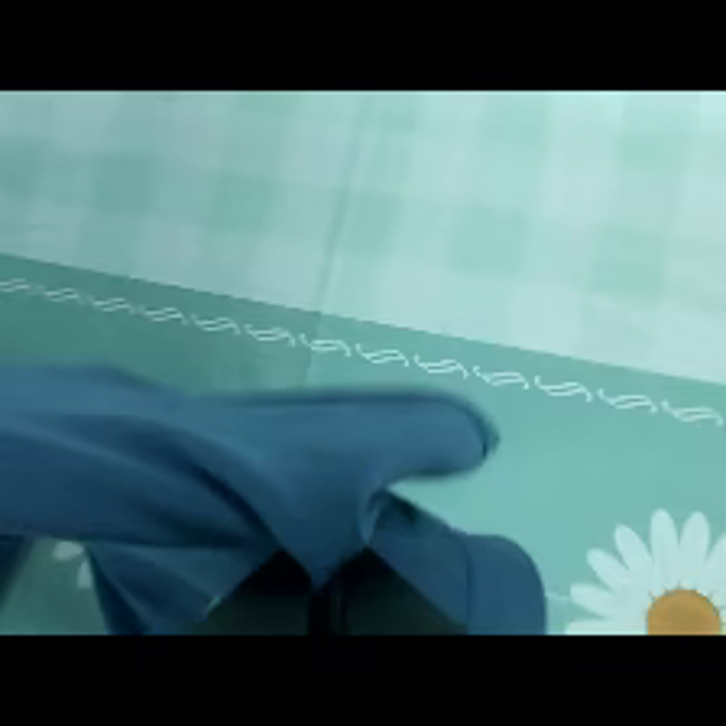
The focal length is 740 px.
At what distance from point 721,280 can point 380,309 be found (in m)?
0.20

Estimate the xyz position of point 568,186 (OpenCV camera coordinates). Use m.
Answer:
(0.154, -0.132, 0.453)

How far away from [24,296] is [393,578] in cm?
40.8

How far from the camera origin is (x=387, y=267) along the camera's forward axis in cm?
46.3

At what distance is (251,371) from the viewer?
46.7 centimetres

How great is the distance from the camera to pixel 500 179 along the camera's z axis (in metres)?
0.46

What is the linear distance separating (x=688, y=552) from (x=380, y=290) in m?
0.23

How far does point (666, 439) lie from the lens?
42.6cm

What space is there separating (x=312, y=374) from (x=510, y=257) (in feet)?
0.46

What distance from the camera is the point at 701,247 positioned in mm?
436

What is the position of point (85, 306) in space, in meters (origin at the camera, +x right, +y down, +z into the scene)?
(-0.149, -0.063, 0.484)

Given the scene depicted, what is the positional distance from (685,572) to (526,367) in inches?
5.64

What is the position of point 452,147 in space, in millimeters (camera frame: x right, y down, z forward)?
(86, -161, 466)

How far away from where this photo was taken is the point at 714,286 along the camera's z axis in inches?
17.00

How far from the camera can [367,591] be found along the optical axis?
0.15 m

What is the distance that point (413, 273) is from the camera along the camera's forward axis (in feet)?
1.51

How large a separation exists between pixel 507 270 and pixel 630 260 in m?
0.07

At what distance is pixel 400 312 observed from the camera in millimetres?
458
